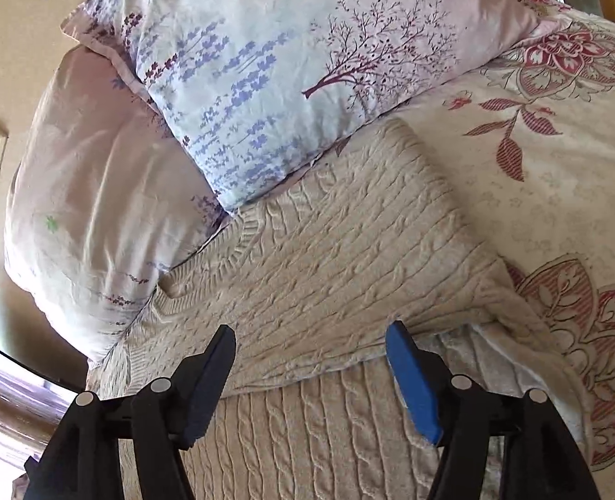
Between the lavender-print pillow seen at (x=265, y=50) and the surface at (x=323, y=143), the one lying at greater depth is the surface at (x=323, y=143).
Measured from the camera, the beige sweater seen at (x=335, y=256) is eighteen centimetres away.
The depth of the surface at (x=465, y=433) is five centimetres.
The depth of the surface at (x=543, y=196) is eleven centimetres.
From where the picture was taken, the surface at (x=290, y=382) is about fifteen centimetres away.
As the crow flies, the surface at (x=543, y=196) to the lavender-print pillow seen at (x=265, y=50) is twenty-two centimetres.
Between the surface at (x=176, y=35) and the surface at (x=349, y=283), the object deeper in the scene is the surface at (x=176, y=35).
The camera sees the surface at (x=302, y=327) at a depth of sixteen centimetres.
